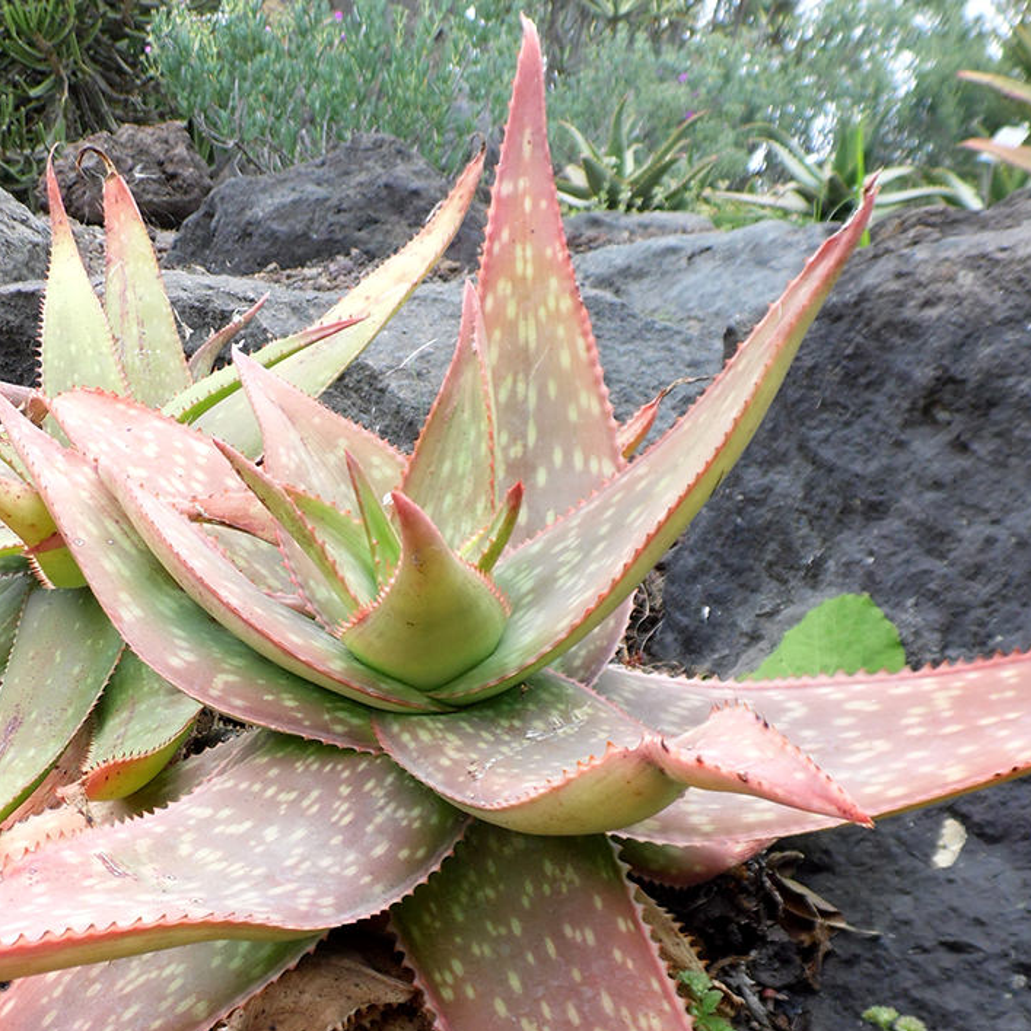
Can you tell how far the succulent leaf at pixel 648,495 is from the camera? Answer in a sentence.
The camera depth at the succulent leaf at pixel 648,495 is 0.487 m.

How far is the pink aloe leaf at pixel 541,324 from where the picture was taken? Answer in a sentence.
Along the camera's viewing axis, the pink aloe leaf at pixel 541,324 is 0.551 m out.

